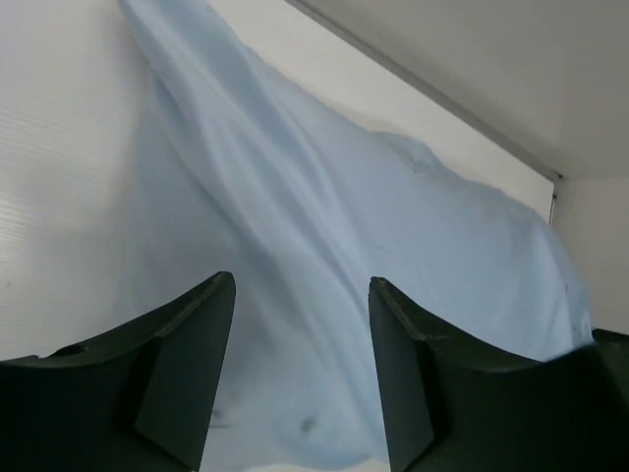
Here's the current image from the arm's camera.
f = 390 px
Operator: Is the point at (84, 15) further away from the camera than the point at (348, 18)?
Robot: No
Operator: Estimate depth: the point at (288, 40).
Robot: 0.44m
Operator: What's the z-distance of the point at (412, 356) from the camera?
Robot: 0.08m
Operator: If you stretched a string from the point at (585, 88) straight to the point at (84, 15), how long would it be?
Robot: 0.61m
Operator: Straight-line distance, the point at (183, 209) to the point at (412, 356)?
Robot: 0.29m
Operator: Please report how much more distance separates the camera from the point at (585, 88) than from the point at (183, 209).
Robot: 0.20m
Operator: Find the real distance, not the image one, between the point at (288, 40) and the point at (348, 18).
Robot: 0.09m
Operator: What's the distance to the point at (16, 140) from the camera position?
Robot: 0.30m
